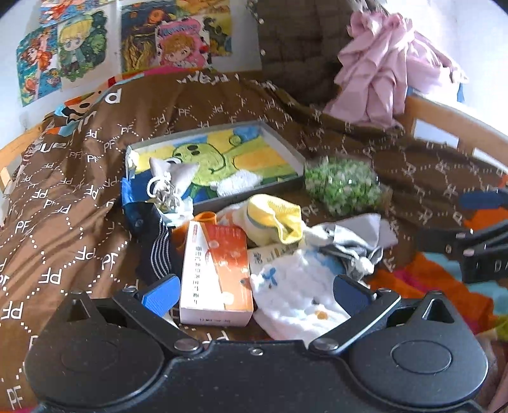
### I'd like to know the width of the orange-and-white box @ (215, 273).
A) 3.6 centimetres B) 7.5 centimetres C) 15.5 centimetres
B) 7.5 centimetres

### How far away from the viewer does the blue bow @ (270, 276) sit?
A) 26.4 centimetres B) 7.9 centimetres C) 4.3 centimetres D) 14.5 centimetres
A) 26.4 centimetres

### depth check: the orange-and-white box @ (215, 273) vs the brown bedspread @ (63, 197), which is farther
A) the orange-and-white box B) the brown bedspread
B) the brown bedspread

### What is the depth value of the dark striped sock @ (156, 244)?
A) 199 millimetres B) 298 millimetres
B) 298 millimetres

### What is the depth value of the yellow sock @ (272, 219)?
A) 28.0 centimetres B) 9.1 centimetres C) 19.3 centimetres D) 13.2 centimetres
A) 28.0 centimetres

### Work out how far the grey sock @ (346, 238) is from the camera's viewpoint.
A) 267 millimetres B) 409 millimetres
A) 267 millimetres

